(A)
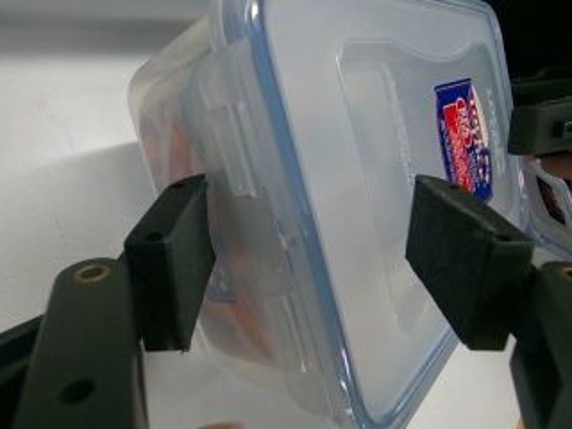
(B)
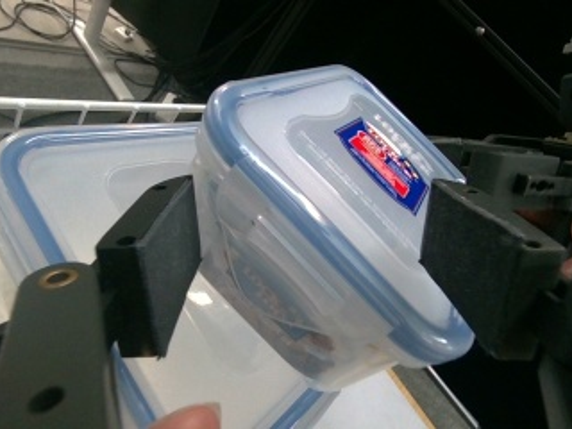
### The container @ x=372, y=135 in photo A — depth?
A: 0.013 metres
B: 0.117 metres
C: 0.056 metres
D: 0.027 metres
B

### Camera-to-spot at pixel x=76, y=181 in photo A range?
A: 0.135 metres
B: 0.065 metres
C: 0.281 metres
A

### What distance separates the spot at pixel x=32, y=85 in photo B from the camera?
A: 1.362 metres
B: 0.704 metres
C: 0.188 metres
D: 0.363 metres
A

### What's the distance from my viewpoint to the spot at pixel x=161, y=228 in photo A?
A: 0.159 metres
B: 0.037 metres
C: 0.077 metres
C

